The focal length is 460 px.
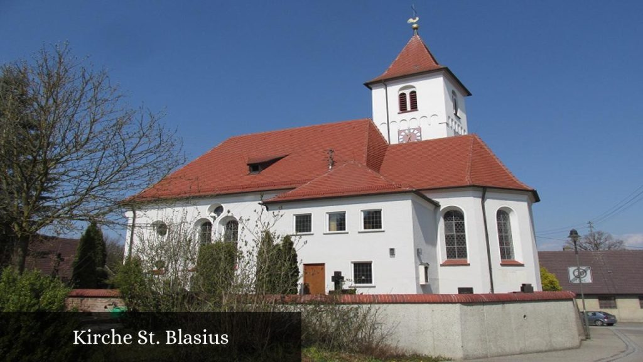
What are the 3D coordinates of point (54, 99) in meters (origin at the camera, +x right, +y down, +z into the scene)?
(-6.63, -2.02, 11.55)

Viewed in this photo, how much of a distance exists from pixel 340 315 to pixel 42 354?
641 cm

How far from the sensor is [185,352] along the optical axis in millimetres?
8453

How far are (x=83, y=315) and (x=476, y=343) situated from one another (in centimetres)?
971

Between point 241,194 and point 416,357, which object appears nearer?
point 416,357

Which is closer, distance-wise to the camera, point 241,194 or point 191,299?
point 191,299

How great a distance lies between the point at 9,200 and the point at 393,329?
10232 millimetres

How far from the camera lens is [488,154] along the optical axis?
2339 cm

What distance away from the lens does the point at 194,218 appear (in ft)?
76.9

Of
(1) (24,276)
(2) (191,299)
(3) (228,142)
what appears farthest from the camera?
(3) (228,142)

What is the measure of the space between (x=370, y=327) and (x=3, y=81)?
11.2m

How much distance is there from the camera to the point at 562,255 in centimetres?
4691

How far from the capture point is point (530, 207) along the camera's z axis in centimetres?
2288

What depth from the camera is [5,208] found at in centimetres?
1115

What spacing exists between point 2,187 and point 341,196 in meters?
11.9

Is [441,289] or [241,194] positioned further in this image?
[241,194]

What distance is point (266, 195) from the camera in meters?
23.5

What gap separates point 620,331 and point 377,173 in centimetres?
1982

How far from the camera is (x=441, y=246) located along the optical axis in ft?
68.1

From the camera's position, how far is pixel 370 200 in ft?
62.7

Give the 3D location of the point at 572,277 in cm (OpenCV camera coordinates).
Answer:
(1109, 426, 2053)

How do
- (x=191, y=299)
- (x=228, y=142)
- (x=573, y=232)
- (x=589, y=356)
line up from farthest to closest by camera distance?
1. (x=228, y=142)
2. (x=573, y=232)
3. (x=589, y=356)
4. (x=191, y=299)

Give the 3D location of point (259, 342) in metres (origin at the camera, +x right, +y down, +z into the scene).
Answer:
(-1.23, 3.17, 9.11)
